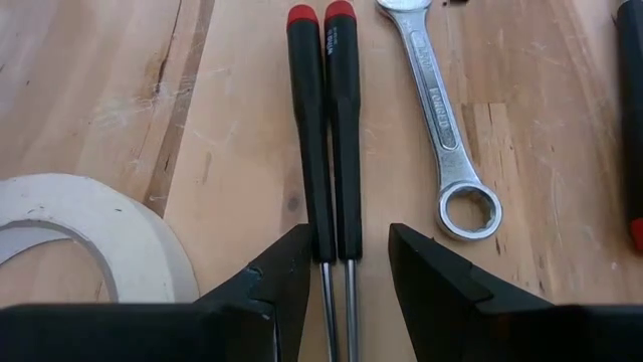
[request] If the camera pans right, will the wrench seen at (423, 61) drift toward the middle of the frame?
[reply] yes
[request] Someone directly in front of the camera, looking back at it, wants to face the wrench seen at (423, 61). Should they turn left or right?
[reply] left
